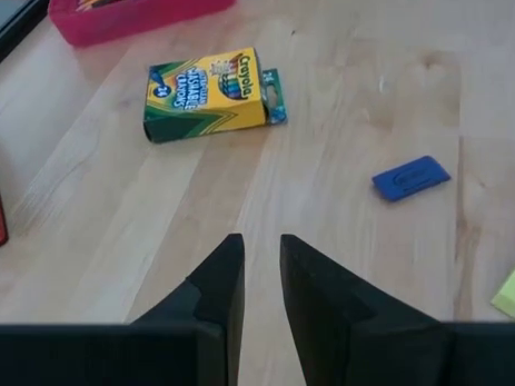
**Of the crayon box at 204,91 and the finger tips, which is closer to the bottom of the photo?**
the finger tips

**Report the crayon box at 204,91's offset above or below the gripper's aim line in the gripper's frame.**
up: 29 millimetres

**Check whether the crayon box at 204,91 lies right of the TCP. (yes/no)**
no

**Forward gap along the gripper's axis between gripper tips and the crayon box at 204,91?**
about 209 millimetres

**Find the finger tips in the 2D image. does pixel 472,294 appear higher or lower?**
lower

